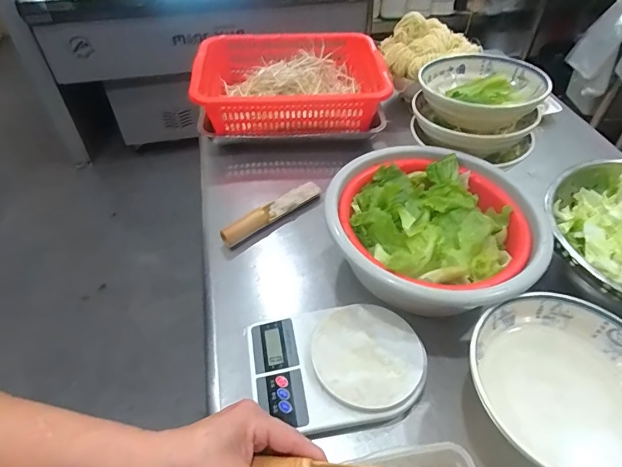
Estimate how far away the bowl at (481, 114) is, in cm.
76.8
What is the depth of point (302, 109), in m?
0.859
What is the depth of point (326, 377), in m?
0.507
